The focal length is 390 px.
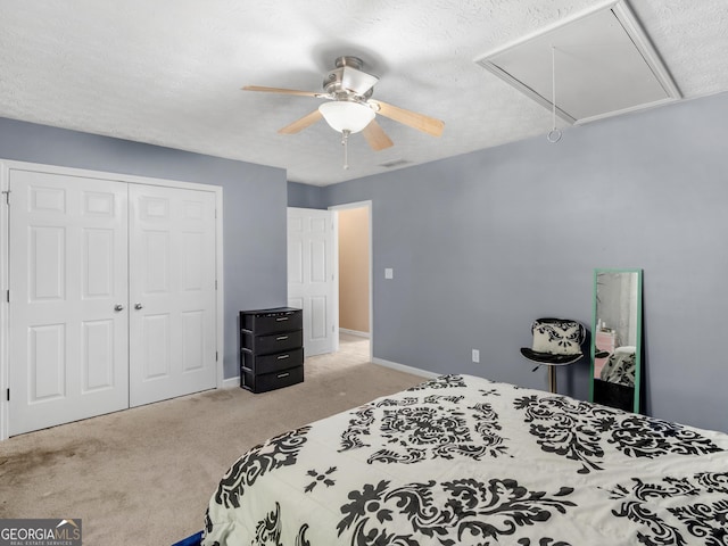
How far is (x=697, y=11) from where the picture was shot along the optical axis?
5.69 ft

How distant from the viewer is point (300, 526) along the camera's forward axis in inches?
45.6

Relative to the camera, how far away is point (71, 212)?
326cm

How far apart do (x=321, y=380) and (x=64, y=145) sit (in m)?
3.22

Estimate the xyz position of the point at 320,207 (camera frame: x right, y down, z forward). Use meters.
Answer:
(-0.64, -0.96, 5.79)

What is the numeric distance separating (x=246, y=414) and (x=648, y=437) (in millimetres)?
2899

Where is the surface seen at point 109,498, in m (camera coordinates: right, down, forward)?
(-1.43, 1.27, 2.22)

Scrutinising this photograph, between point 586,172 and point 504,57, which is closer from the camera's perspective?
point 504,57

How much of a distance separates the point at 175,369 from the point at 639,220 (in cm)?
425

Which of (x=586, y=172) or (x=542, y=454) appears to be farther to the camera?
(x=586, y=172)

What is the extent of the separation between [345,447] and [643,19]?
7.51ft

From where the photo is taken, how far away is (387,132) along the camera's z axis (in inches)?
132

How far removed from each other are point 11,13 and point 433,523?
261 centimetres

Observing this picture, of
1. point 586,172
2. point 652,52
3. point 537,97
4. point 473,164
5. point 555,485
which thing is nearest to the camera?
point 555,485

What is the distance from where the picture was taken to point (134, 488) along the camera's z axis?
2320 mm

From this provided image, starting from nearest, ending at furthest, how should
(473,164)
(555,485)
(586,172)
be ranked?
(555,485), (586,172), (473,164)

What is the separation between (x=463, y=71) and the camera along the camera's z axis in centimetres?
229

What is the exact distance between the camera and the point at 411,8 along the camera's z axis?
1.71 m

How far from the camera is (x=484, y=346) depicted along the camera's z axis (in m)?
3.96

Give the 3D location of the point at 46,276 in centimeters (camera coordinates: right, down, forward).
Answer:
(-255, 3, 315)

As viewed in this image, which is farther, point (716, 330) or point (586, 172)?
point (586, 172)

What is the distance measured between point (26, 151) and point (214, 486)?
291 centimetres

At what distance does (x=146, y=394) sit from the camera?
3670mm
